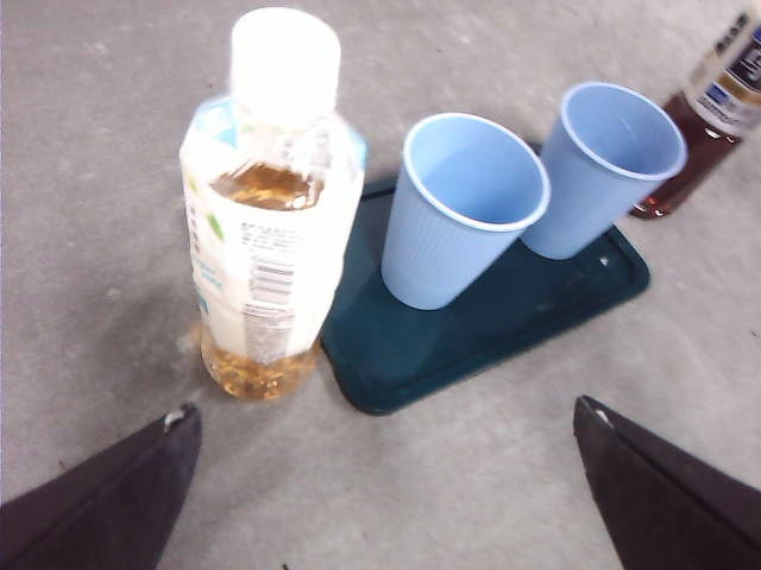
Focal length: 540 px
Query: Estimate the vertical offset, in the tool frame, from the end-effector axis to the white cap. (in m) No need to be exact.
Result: 0.08 up
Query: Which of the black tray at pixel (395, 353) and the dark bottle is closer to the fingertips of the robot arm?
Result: black tray
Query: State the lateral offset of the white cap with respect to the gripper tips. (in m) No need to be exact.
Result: 0.03 to the left
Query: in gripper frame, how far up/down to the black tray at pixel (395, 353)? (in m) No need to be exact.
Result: 0.09 down
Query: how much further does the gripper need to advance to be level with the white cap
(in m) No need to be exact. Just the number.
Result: 0.06
